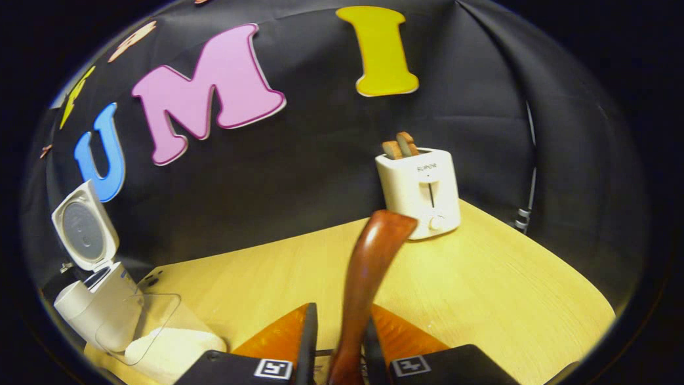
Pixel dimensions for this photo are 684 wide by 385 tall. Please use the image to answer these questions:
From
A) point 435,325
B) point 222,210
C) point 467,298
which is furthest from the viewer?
point 222,210

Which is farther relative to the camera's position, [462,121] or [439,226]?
[462,121]

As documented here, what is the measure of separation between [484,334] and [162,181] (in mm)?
714

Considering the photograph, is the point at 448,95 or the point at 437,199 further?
the point at 448,95

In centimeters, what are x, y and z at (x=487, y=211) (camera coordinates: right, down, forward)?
(41.8, 4.7, 49.7)

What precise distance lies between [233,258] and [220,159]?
0.316m

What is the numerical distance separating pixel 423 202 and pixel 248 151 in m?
0.377

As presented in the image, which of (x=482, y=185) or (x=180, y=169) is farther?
(x=482, y=185)

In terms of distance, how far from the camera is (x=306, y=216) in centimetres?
53.5

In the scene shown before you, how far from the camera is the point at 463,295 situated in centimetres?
20.8

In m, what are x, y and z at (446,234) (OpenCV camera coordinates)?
(0.200, 0.085, 0.360)

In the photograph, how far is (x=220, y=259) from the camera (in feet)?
1.706

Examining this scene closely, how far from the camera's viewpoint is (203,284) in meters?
0.396

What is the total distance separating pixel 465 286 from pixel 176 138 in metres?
0.643

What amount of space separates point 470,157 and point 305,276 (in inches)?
20.14

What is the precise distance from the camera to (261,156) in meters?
0.440

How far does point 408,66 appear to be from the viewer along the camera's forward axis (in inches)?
15.21

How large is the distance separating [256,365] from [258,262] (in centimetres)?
46.0

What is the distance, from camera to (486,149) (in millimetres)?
457

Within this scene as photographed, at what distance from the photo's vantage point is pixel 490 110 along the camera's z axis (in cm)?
41.5

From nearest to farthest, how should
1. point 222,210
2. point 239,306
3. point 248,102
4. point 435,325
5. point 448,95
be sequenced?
point 435,325 < point 239,306 < point 248,102 < point 448,95 < point 222,210

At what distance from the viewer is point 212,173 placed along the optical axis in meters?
0.433

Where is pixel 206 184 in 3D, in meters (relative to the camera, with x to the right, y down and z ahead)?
(-0.330, -0.032, 0.442)
